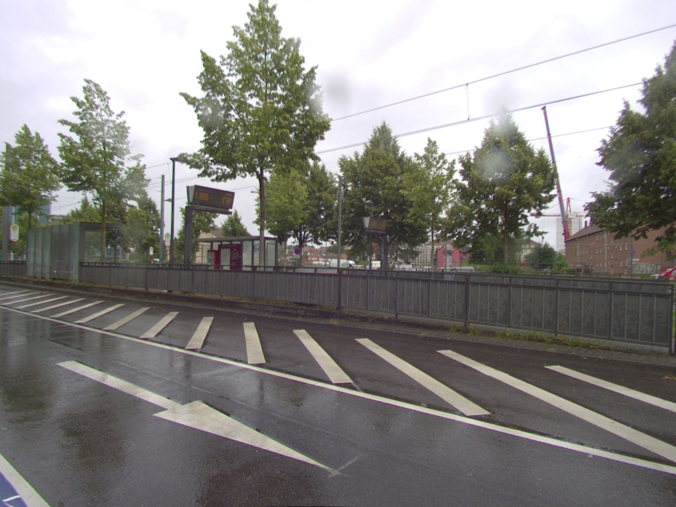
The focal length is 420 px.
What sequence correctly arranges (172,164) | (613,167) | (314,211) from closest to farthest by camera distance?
1. (172,164)
2. (613,167)
3. (314,211)

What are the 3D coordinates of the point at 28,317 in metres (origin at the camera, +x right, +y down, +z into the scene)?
(-8.06, 1.63, 10.50)

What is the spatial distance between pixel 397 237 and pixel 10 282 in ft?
89.3

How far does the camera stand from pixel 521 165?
28410 millimetres

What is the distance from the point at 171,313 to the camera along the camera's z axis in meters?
11.5

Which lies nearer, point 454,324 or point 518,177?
point 454,324

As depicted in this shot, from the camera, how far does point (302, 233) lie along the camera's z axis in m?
41.4

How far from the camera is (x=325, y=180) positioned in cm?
4265

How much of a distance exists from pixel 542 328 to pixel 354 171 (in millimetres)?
28695

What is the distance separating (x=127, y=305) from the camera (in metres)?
13.4

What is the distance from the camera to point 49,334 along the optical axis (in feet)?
26.7

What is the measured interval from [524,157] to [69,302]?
26933mm

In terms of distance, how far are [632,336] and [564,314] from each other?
882mm

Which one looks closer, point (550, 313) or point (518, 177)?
point (550, 313)

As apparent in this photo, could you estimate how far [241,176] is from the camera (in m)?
12.6

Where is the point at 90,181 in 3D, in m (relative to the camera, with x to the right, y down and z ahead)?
(-9.95, -2.82, 16.33)

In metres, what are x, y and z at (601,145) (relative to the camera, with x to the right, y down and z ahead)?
(16.21, -6.45, 27.11)

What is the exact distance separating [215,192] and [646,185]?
24766mm

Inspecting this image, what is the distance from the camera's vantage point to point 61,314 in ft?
36.6

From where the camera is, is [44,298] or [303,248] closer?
[44,298]

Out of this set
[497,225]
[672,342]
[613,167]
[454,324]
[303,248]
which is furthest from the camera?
[303,248]

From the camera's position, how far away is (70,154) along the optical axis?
16652 mm

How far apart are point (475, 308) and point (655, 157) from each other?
24673mm
